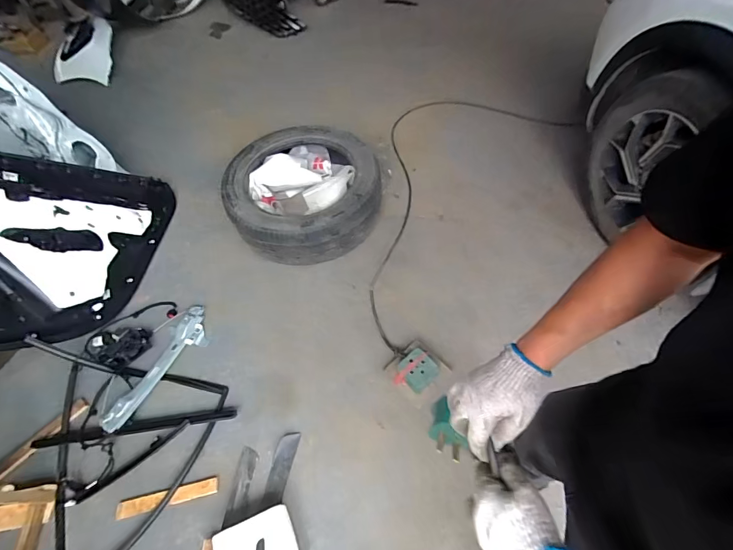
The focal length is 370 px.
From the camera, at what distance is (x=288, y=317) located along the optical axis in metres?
1.517

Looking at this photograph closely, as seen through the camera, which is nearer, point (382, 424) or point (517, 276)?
point (382, 424)

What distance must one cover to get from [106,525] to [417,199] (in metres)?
1.713

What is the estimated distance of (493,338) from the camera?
1422 millimetres

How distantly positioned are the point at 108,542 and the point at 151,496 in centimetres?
16.1

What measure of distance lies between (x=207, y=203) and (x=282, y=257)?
0.589m

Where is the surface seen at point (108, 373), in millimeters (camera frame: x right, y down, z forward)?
(-990, 380, 1438)

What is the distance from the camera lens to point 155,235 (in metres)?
1.761

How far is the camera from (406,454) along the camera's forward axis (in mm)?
1205

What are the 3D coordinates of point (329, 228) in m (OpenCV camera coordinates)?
(-0.147, -0.187, 1.488)

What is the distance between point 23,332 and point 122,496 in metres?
0.703

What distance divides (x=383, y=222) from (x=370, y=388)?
30.65 inches

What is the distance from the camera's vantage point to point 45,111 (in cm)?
160.6

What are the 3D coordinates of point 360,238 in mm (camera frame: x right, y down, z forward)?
(-26, -164, 1650)

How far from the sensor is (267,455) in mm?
1216

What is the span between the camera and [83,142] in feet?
5.771

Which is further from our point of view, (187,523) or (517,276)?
(517,276)

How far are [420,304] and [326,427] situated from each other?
599mm

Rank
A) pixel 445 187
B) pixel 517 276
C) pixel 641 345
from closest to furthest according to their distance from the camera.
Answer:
pixel 641 345 < pixel 517 276 < pixel 445 187

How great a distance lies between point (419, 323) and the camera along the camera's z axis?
4.782 ft

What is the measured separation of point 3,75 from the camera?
1490 mm

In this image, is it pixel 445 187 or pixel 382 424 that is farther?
pixel 445 187

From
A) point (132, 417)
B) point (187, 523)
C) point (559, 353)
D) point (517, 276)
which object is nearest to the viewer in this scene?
point (559, 353)
